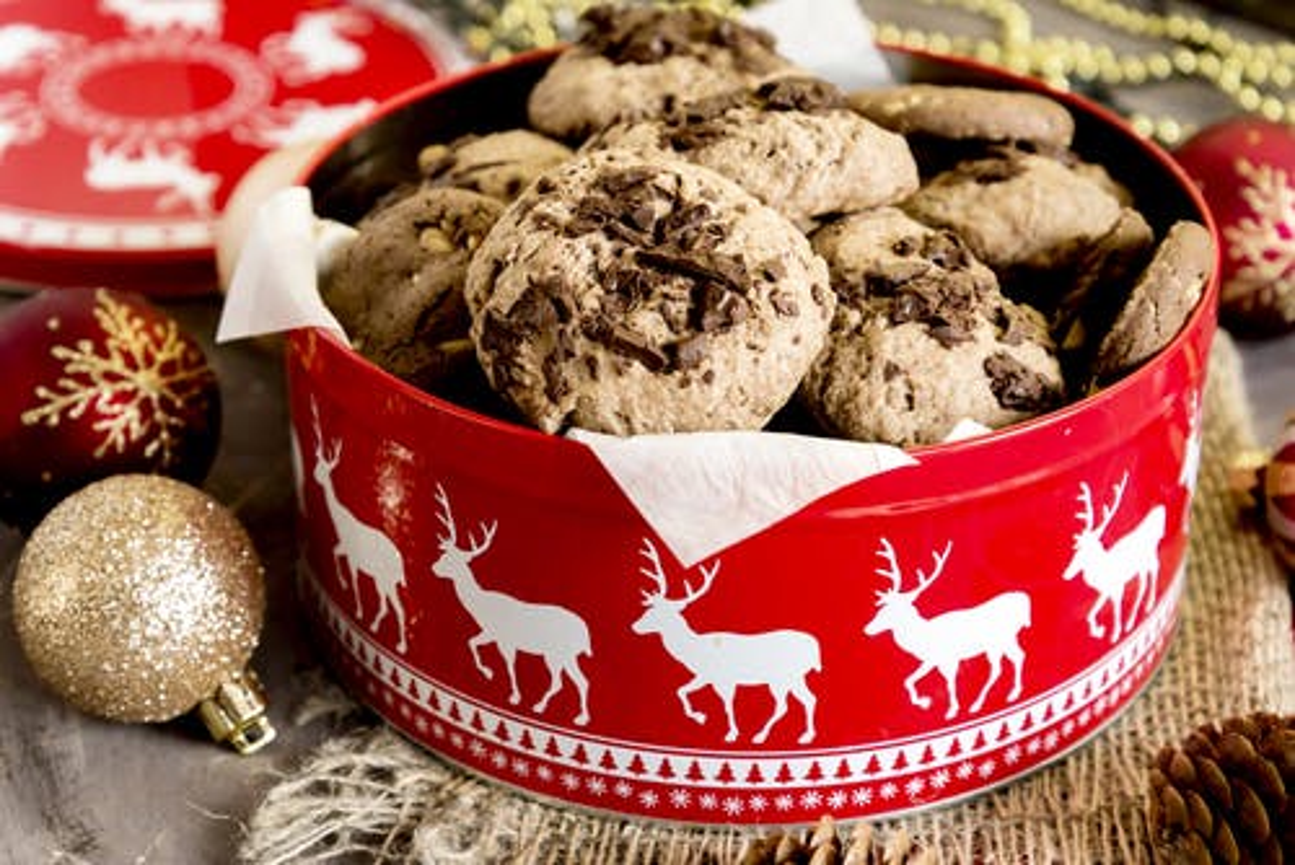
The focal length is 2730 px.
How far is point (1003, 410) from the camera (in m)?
0.568
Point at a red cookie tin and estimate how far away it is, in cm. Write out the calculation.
Pixel: (770, 620)
Edges: (304, 542), (1182, 589)
Apparent span = √((1182 − 304)² + (589 − 542)²) = 879 px
Physical span ≈ 18.4 cm
Distance = focal length × physical span / apparent span = 2730 × 18.4 / 879 = 57.1 cm
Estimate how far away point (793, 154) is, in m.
0.582
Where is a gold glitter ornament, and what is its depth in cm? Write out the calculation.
Pixel: (146, 607)
Edges: (55, 508), (268, 741)
Apparent span = √((268 − 55)² + (741 − 508)²) = 316 px
Physical span ≈ 6.8 cm
Distance = focal length × physical span / apparent span = 2730 × 6.8 / 316 = 58.7 cm
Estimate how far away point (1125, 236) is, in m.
0.597
